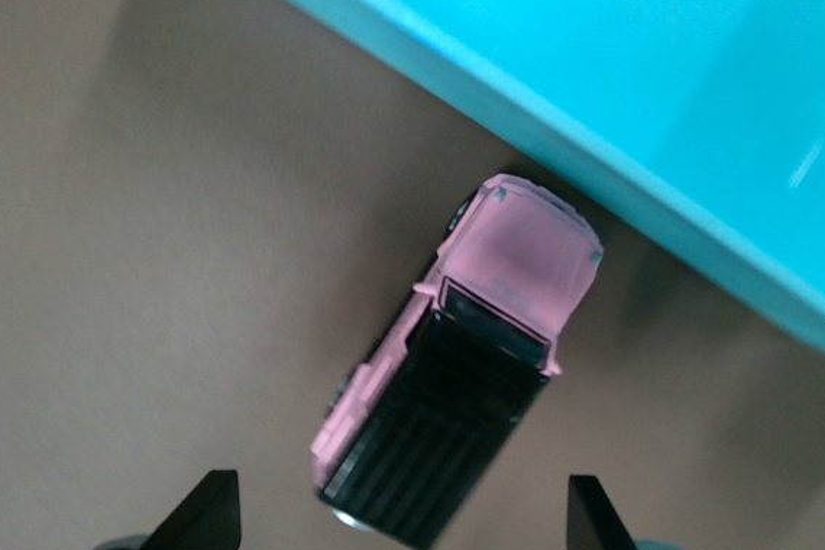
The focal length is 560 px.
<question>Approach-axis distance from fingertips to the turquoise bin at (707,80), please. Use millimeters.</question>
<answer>58</answer>
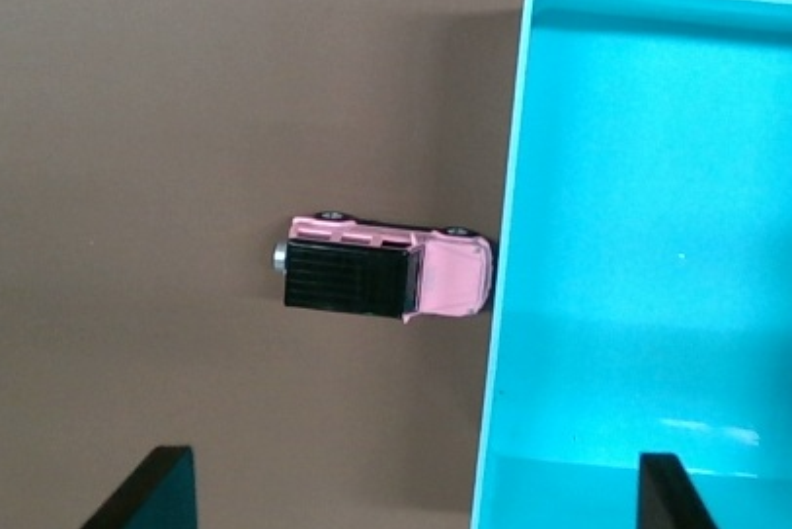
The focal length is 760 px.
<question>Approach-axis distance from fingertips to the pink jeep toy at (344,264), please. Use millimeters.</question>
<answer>290</answer>
